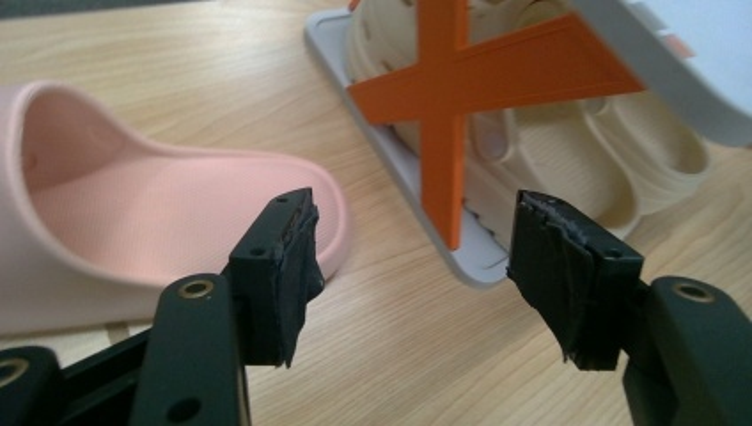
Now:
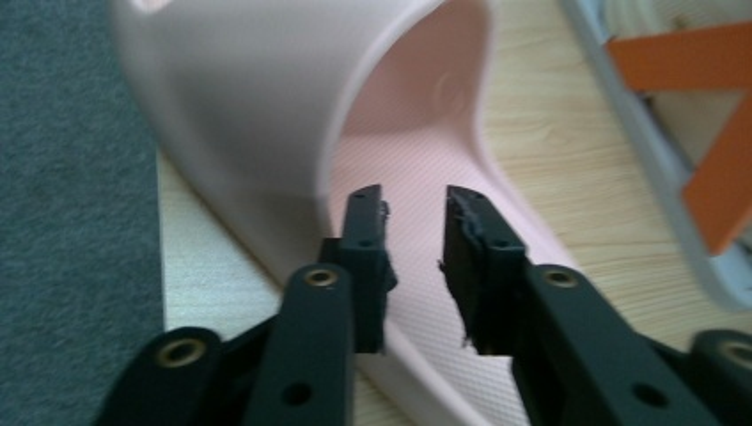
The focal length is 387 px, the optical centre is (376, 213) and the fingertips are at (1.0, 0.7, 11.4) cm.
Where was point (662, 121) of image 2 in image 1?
[406, 145]
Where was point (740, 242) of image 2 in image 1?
[484, 227]
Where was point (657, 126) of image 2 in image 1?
[401, 149]
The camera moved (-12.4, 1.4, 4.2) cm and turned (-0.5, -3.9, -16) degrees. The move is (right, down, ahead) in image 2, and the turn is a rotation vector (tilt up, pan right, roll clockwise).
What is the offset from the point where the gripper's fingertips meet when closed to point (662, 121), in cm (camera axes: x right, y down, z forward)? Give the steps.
Same point in image 1: (406, 145)
Lens distortion: small
Without the rotation = (406, 145) rotated by (0.5, 3.9, 16) degrees = (451, 156)
Shift in x = 451 - 662 = -211 px
Pixels from centre = 451 - 376 = 75 px
Depth = (focal length · move right - pixels from centre · move ahead) / shift = (387 · (-12.4) - 75 · 4.2) / (-211) = (-4798.8 - 315) / (-211) = -5113.8 / (-211) = 24.2 cm
Right of the camera ≈ 18.1 cm
Down from the camera ≈ -5.8 cm
From the fingertips = (right, down, depth) - fingertips = (18.1, -5.8, 24.2) - (1.0, 0.7, 11.4) = (17.1, -6.5, 12.8) cm
Would the fingertips close on that exact spot? no
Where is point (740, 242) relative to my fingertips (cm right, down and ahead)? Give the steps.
Same point in image 1: (484, 227)
Lens distortion: small
Without the rotation = (484, 227) rotated by (0.5, 3.9, 16) degrees = (505, 257)
Shift in x = 505 - 740 = -235 px
Pixels from centre = 505 - 376 = 129 px
Depth = (focal length · move right - pixels from centre · move ahead) / shift = (387 · (-12.4) - 129 · 4.2) / (-235) = (-4798.8 - 541.8) / (-235) = -5340.6 / (-235) = 22.7 cm
Right of the camera ≈ 21.6 cm
Down from the camera ≈ 1.7 cm
From the fingertips = (right, down, depth) - fingertips = (21.6, 1.7, 22.7) - (1.0, 0.7, 11.4) = (20.6, 1.0, 11.3) cm
Would the fingertips close on that exact spot? no
